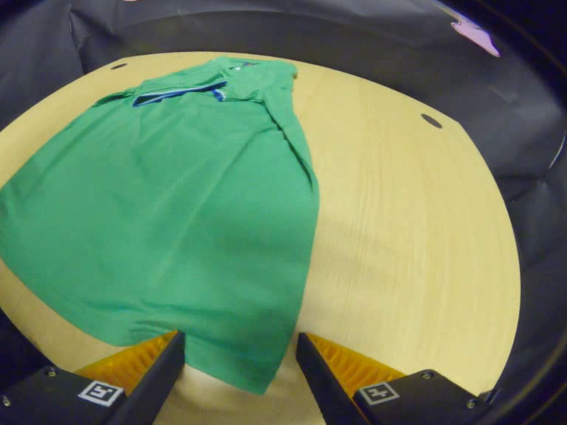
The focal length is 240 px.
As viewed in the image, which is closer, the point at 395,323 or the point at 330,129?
the point at 395,323

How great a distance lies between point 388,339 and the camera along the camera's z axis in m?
0.14

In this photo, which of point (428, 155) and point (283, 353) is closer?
point (283, 353)

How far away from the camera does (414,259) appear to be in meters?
0.19

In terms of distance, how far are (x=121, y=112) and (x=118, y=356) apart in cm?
34.5

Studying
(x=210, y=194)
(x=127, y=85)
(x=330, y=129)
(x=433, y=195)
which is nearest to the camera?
(x=210, y=194)

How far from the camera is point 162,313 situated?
122 mm

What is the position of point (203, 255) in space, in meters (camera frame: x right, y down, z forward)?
(-0.054, 0.033, 0.153)

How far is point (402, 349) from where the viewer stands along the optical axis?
137mm

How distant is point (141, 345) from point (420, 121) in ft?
1.83

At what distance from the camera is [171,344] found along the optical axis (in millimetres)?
98

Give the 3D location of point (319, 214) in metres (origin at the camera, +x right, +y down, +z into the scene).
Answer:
(0.030, 0.001, 0.197)

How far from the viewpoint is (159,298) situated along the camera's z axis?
0.13m

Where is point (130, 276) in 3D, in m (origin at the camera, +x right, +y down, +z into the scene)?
(-0.103, 0.048, 0.132)

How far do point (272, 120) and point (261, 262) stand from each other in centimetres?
20.0

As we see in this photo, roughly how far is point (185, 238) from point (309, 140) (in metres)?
0.18

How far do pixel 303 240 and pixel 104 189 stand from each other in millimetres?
183

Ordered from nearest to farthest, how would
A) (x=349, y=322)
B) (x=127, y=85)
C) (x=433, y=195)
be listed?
1. (x=349, y=322)
2. (x=433, y=195)
3. (x=127, y=85)

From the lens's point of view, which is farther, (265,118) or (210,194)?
(265,118)

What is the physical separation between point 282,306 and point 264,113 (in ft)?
0.83

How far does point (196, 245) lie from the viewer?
156 millimetres

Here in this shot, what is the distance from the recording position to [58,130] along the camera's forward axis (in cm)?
23.1

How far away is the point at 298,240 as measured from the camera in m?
0.17
